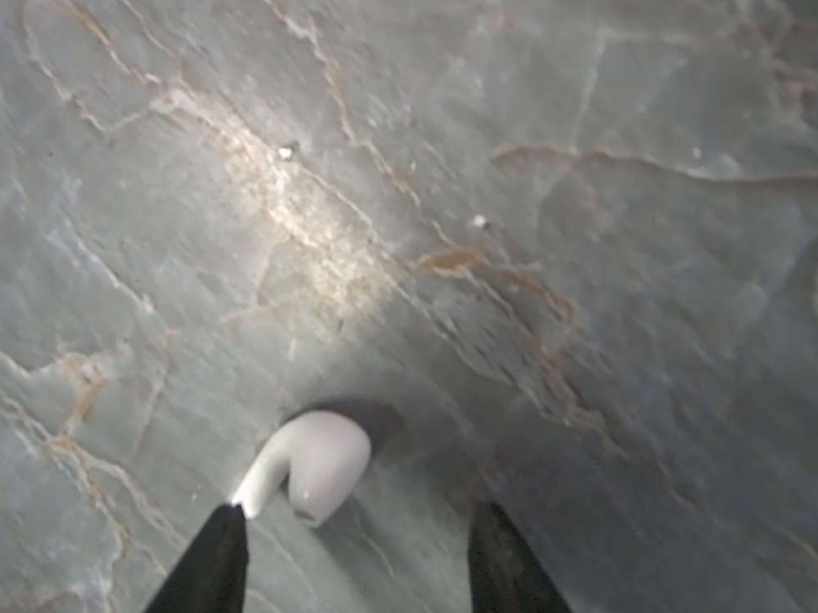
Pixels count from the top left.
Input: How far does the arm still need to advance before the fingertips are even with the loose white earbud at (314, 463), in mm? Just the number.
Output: 7
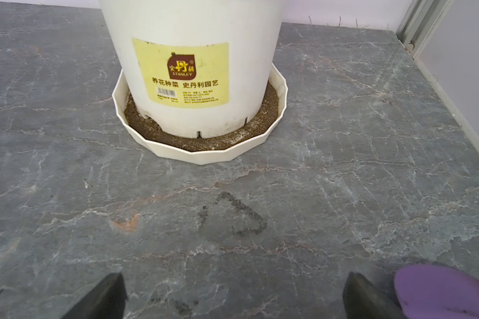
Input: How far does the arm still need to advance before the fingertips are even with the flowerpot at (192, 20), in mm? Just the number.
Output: 92
